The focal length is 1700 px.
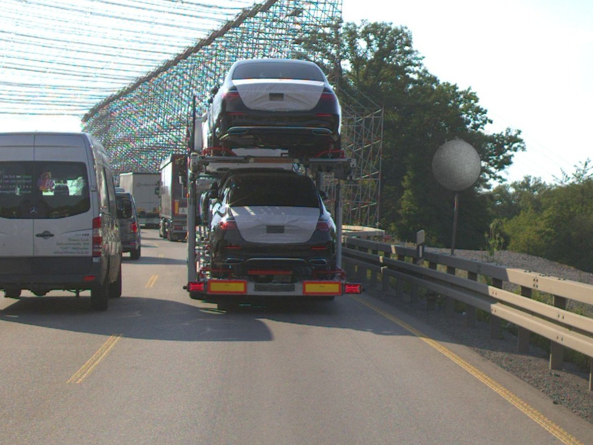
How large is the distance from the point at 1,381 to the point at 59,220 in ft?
29.5

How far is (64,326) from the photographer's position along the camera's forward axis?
70.9 feet

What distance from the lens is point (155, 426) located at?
11921 mm

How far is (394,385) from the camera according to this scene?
1507cm

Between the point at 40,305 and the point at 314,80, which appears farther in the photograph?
the point at 40,305

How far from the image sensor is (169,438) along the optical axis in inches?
444

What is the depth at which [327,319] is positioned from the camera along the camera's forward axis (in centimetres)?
2334

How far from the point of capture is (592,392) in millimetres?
14889

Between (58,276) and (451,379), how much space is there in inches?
375

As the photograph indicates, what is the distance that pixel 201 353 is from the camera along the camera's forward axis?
17.9 meters

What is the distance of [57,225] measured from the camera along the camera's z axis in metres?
23.8

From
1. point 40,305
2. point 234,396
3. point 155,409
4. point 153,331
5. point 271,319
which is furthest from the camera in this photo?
point 40,305

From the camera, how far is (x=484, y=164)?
1071 inches

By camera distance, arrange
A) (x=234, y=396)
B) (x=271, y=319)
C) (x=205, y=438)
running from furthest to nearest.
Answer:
(x=271, y=319), (x=234, y=396), (x=205, y=438)

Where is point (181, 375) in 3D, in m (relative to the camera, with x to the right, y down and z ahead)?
(-1.05, 1.39, 15.52)

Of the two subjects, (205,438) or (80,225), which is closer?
(205,438)

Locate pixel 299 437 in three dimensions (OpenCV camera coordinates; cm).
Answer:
(2, 145, 1152)

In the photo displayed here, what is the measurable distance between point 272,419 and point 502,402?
2.27 meters

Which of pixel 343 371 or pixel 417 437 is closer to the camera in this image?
pixel 417 437

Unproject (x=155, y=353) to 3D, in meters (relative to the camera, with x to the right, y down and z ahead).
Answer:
(-1.47, 1.35, 17.70)

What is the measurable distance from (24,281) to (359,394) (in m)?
10.5

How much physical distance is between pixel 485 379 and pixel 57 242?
974 cm

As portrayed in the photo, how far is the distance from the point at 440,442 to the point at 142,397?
127 inches
